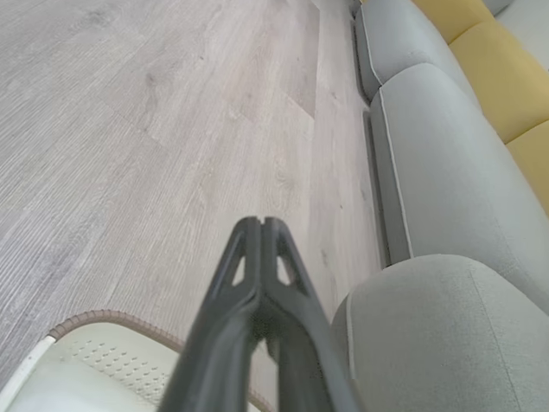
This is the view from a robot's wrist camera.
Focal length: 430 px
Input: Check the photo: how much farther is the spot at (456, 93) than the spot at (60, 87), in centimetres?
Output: Estimated 84.4cm.
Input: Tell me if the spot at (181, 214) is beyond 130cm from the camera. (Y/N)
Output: N
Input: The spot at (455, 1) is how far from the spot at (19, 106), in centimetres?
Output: Just about 283.2cm.
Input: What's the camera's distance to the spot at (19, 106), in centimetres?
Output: Looks like 64.0cm.
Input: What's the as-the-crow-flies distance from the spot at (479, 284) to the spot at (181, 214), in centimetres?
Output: I'd say 50.3cm.
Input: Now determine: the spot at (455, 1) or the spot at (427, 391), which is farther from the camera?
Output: The farther one is the spot at (455, 1).
